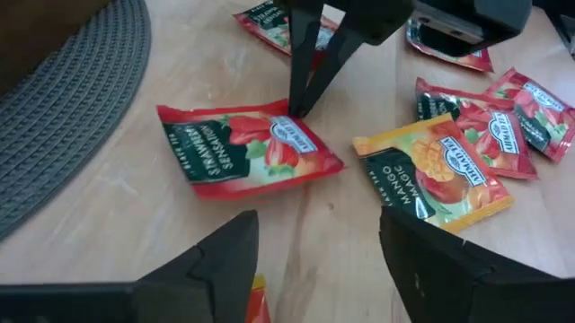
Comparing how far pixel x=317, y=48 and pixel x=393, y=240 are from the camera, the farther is pixel x=317, y=48.
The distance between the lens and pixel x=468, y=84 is 0.225 metres.
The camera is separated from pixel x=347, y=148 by 0.165 metres.
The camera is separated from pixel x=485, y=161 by 0.175 metres.
